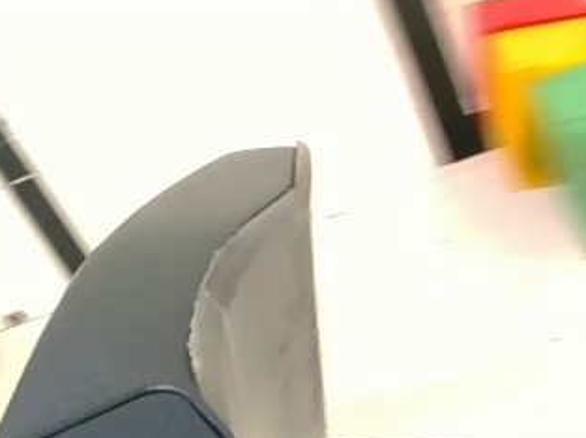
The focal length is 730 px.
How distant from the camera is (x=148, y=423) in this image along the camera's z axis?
7.0 cm

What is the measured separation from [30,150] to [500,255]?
0.22 m

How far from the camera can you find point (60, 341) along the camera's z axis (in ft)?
0.27

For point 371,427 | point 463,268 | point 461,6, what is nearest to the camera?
point 461,6

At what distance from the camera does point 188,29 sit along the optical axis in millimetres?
294

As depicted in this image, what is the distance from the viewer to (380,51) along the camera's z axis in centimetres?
29.1

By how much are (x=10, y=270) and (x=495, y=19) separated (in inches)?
9.96

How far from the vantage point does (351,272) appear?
0.34 metres

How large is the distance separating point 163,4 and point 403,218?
136 millimetres

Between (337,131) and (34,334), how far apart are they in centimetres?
19.2

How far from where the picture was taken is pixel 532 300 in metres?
0.34

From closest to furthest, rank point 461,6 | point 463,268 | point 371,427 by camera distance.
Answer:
point 461,6
point 463,268
point 371,427

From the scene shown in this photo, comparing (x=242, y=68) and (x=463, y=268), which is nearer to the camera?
(x=242, y=68)

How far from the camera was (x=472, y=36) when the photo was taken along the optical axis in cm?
28.5

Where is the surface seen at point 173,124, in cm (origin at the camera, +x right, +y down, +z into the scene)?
(-5.1, -4.1, 31.5)

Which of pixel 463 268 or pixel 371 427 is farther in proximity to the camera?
pixel 371 427

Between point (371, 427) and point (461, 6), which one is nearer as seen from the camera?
point (461, 6)

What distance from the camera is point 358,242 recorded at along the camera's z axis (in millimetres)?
334

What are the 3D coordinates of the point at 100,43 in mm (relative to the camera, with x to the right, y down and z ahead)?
(-79, -72, 301)

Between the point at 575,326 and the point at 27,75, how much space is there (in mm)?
274

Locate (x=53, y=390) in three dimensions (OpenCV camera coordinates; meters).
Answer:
(-0.025, 0.018, 0.075)

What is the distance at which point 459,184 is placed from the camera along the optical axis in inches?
12.45

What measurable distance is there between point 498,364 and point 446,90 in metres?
0.14
